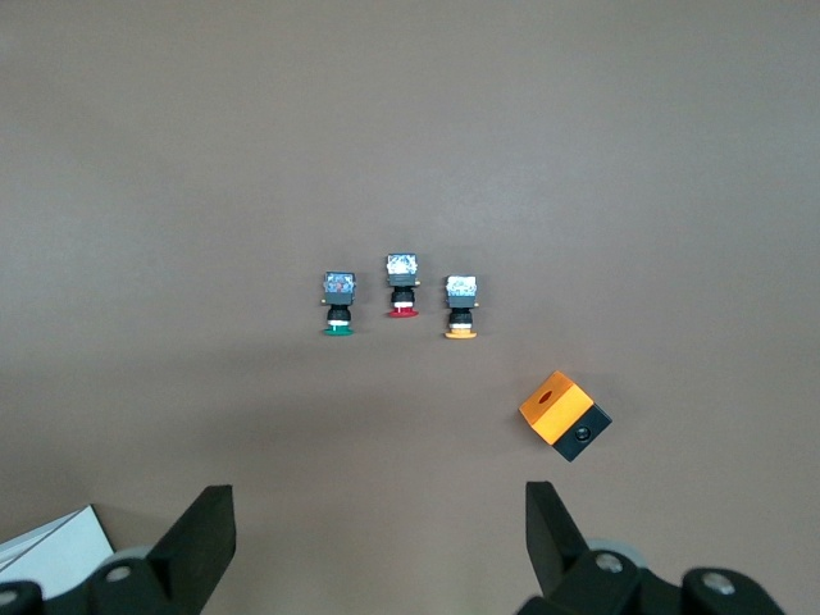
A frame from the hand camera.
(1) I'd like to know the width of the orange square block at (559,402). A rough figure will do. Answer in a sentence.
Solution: A grasp on the orange square block at (559,402) requires a jaw opening of about 7 cm.
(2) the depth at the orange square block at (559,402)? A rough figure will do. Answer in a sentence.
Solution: From the viewpoint of this photo, the orange square block at (559,402) is 57 cm away.
